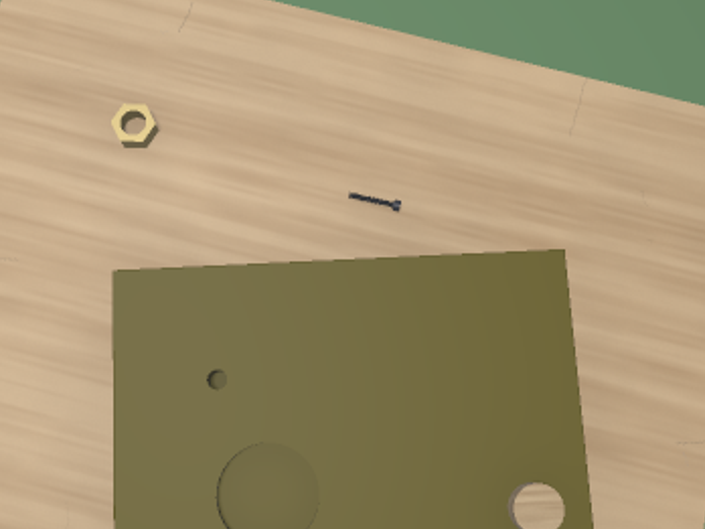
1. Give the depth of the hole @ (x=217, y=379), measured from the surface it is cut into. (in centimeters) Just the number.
1.0
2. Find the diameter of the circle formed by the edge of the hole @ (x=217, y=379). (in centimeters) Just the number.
0.7
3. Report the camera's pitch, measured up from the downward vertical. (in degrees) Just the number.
12
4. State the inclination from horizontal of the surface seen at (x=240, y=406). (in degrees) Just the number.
0
